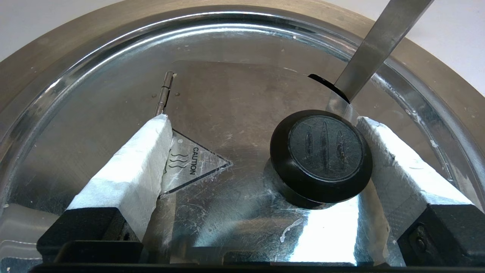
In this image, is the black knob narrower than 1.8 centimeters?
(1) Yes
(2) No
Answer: (2) No
